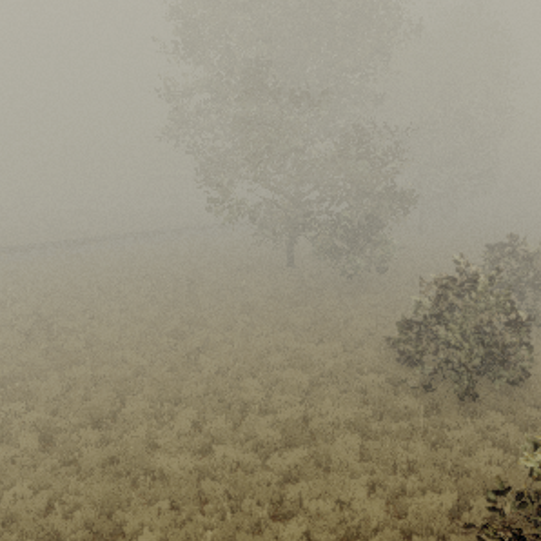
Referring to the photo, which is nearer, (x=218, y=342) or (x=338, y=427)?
(x=338, y=427)

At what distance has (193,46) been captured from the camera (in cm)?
2674

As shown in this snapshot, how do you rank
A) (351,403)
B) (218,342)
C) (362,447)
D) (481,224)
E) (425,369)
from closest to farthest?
(362,447) < (351,403) < (425,369) < (218,342) < (481,224)

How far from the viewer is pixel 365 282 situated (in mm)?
29154

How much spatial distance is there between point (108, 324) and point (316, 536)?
1508 centimetres

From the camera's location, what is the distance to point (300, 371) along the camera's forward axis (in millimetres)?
15965

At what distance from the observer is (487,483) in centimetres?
1035

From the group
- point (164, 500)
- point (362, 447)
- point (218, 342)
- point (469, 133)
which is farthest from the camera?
point (469, 133)

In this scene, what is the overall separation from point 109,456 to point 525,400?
10306 mm

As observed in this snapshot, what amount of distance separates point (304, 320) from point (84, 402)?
29.7 feet

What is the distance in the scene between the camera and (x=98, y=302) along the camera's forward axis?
25.2 metres

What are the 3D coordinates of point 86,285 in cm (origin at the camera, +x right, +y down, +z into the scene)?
(-891, 78, 2884)

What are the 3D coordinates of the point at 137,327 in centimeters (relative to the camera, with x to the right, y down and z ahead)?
(-468, 205, 2090)

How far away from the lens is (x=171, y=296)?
85.0 feet

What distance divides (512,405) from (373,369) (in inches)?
174

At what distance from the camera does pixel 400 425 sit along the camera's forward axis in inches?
504

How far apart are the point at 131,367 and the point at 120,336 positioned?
4.03 m

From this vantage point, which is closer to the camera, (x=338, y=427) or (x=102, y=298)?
(x=338, y=427)

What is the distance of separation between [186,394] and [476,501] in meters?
7.75

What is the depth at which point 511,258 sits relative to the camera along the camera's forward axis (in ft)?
69.6
